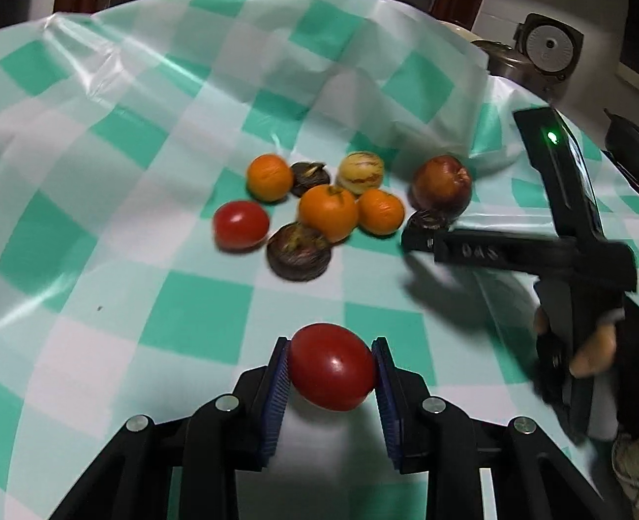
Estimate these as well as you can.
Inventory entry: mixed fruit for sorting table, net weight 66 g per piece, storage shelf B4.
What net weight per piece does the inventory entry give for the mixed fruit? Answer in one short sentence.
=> The entry gives a net weight of 66 g per piece.
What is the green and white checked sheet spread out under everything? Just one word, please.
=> Tablecloth
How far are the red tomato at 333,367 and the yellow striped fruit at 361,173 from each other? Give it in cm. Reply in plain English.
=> Approximately 20.9 cm.
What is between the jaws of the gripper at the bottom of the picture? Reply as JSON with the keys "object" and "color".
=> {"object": "tomato", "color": "red"}
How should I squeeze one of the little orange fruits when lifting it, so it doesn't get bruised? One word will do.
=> Gently
